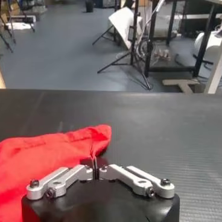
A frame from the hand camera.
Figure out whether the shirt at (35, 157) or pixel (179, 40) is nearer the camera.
the shirt at (35, 157)
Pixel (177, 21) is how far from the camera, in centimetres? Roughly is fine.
340 centimetres
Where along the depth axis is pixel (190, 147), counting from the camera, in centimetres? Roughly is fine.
25 centimetres
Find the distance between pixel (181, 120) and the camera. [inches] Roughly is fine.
11 inches
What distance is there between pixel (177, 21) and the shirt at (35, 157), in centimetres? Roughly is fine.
369 centimetres
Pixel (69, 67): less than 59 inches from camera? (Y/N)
N
